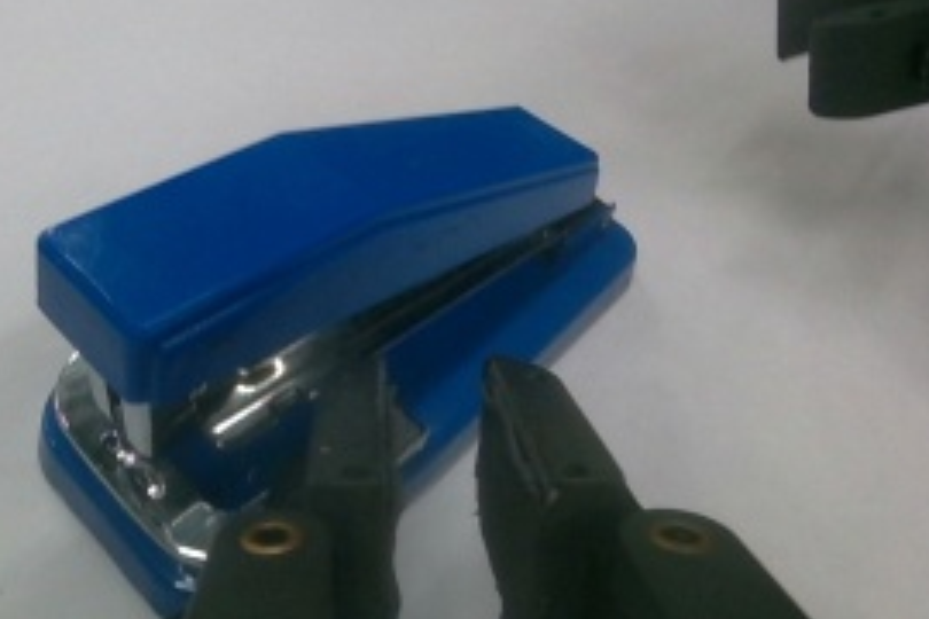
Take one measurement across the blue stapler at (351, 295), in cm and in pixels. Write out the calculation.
Actual size ≈ 12.0 cm
Edges: (42, 457), (597, 168)
Size in the image = √((597 - 42)² + (457 - 168)²) = 626 px
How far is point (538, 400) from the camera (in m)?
0.09
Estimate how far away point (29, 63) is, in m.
0.21
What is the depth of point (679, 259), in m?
0.19
